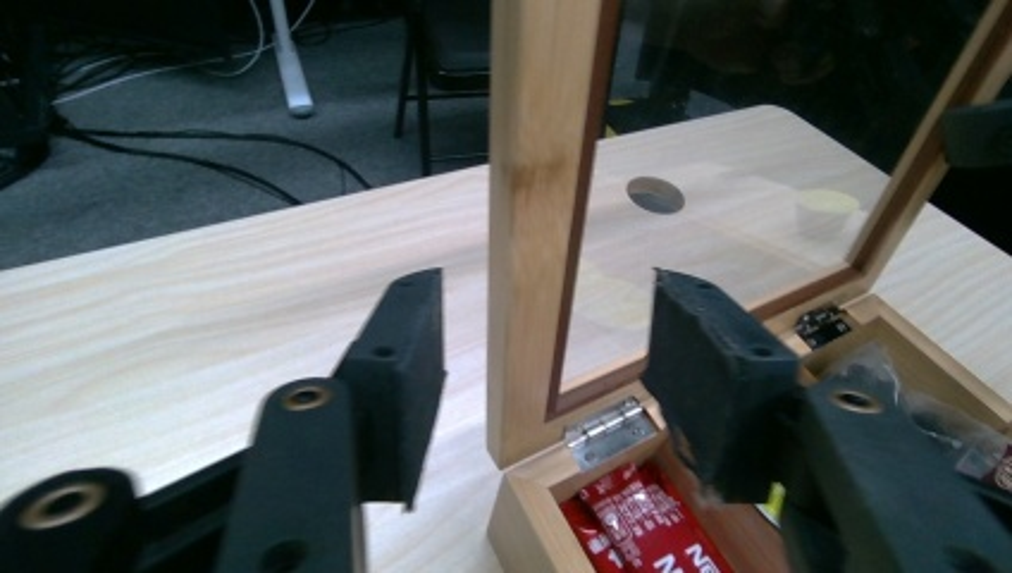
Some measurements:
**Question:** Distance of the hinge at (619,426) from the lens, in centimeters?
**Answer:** 20.8

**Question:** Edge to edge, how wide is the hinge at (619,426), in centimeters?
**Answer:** 1.7

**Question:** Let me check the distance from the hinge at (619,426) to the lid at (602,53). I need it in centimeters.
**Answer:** 14.4

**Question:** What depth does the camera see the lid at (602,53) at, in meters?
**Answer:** 0.116

